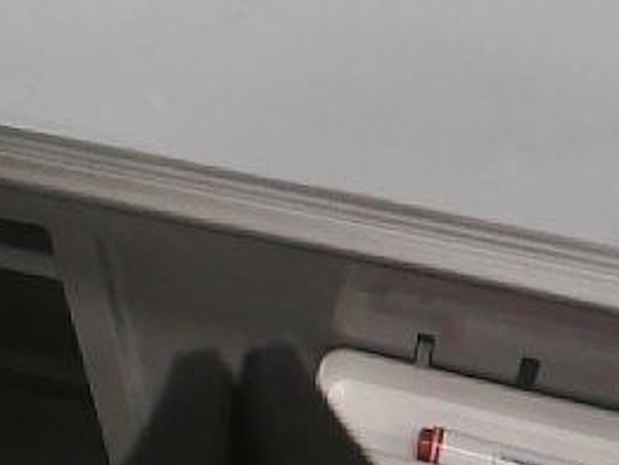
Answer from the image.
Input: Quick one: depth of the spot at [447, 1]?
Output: 0.322 metres from the camera.
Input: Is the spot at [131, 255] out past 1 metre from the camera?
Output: no
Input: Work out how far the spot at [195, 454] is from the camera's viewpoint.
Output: Around 0.092 metres.
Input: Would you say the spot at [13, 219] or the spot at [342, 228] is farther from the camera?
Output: Farther: the spot at [13, 219]
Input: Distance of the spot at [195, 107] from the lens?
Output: 0.348 metres or so.
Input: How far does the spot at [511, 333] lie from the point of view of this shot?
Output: The spot at [511, 333] sits about 0.441 metres away.
